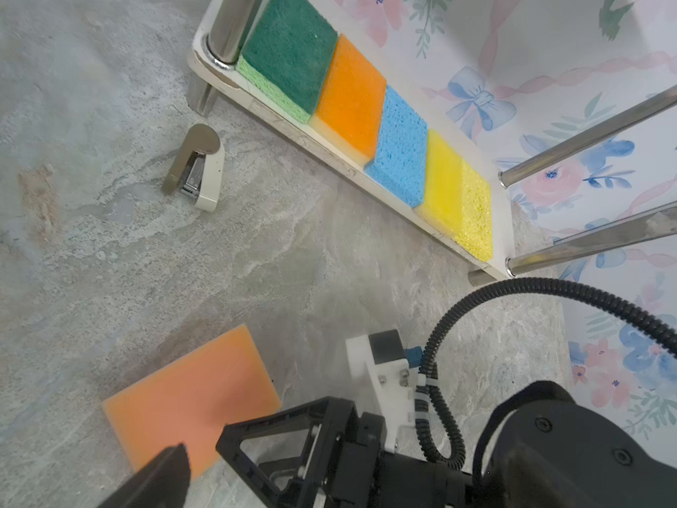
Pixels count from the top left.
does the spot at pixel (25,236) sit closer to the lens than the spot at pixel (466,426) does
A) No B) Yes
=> B) Yes
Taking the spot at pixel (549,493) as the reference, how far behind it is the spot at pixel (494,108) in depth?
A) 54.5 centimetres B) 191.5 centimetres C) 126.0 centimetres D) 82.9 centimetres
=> A) 54.5 centimetres
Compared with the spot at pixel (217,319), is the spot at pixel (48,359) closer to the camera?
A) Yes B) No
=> A) Yes
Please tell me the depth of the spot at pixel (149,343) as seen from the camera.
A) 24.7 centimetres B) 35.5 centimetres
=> A) 24.7 centimetres
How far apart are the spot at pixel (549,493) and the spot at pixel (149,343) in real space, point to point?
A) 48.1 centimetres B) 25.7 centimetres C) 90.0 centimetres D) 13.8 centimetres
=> B) 25.7 centimetres
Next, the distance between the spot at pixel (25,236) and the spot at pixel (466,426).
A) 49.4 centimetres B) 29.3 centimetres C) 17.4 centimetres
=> A) 49.4 centimetres
